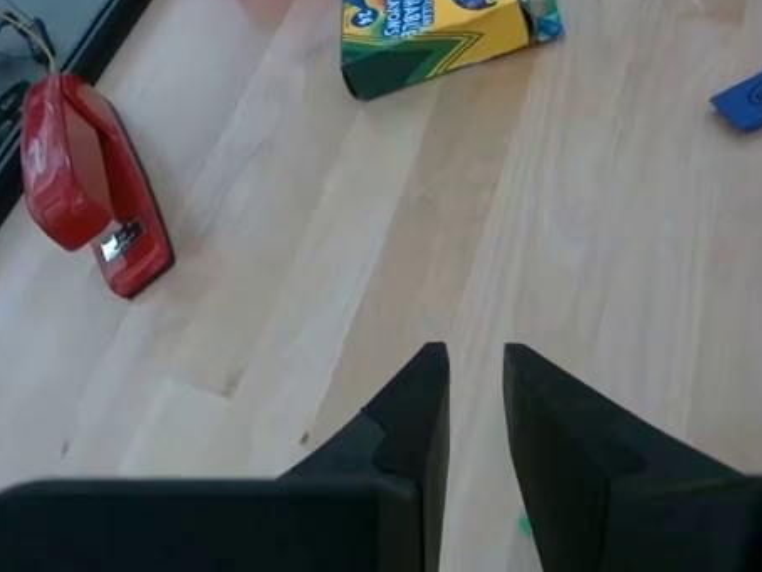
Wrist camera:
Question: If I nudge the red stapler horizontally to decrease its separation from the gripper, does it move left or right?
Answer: right

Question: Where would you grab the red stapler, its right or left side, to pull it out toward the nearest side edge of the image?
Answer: left

